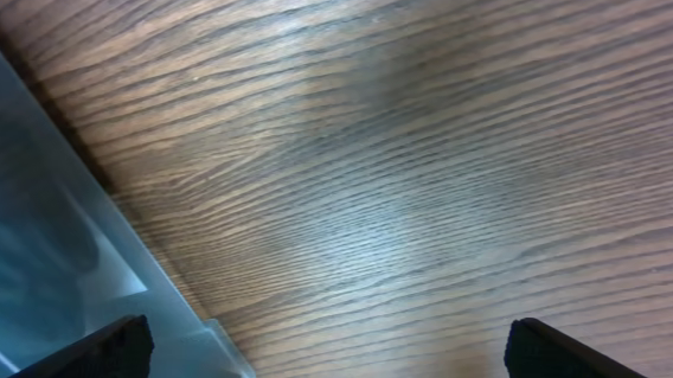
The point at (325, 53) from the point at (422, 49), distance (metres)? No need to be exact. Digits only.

0.04

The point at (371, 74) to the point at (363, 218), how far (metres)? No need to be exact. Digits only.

0.08

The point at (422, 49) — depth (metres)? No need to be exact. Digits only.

0.16

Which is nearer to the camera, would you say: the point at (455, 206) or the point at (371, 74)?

point at (371, 74)

